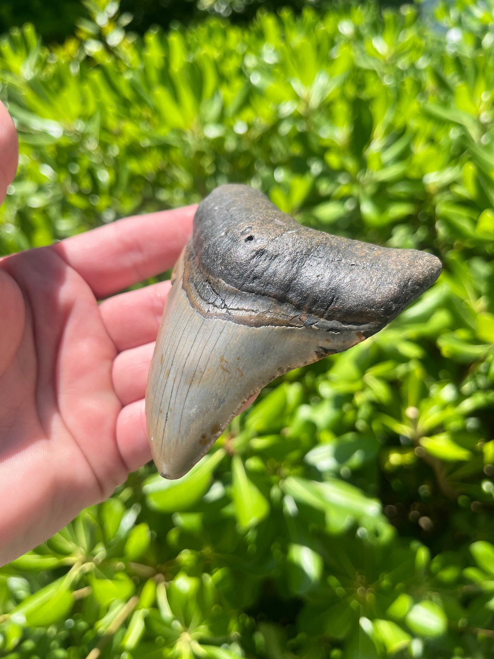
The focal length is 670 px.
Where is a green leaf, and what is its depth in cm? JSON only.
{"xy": [332, 496], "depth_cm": 34.0}
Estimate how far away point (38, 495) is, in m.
0.32
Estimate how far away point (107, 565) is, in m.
0.34
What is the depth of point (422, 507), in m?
0.43
